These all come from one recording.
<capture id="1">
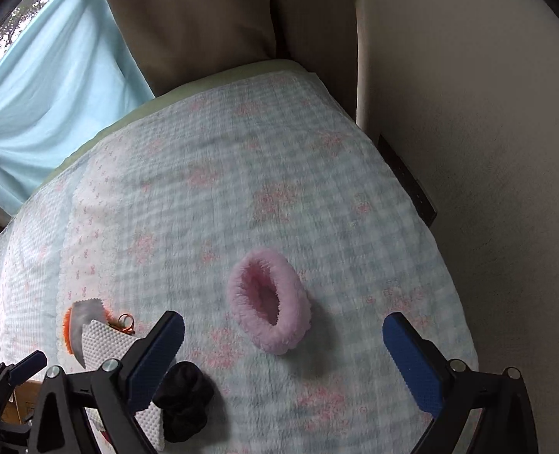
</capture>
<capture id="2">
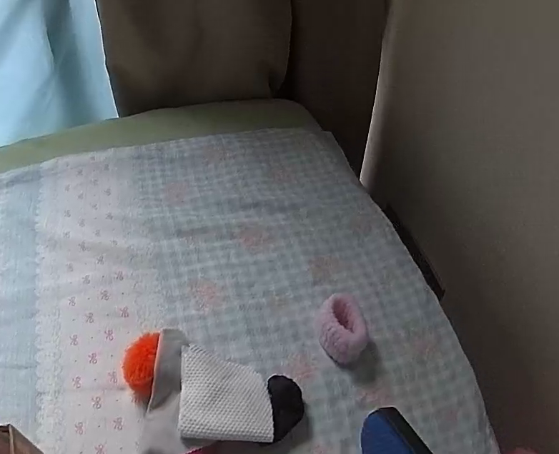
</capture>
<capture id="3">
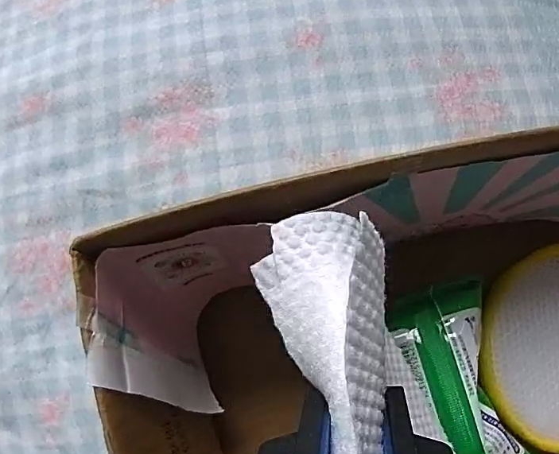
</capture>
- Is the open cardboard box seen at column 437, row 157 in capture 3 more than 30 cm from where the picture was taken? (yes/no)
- no
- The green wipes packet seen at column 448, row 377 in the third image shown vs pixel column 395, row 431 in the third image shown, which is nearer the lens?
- pixel column 395, row 431 in the third image shown
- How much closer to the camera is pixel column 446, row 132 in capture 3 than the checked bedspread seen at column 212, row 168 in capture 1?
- 4.4 cm
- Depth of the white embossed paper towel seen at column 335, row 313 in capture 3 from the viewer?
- approximately 11.1 cm
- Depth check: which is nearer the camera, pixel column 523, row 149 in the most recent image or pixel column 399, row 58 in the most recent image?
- pixel column 523, row 149 in the most recent image
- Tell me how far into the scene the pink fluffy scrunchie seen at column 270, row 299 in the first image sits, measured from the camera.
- approximately 16.9 cm
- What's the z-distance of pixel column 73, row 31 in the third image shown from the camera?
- approximately 28.7 cm
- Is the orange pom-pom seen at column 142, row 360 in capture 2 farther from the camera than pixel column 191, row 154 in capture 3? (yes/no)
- yes
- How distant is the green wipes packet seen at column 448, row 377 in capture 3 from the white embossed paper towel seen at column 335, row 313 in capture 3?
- approximately 10.6 cm
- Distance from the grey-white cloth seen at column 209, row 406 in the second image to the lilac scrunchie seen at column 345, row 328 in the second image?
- approximately 19.4 cm
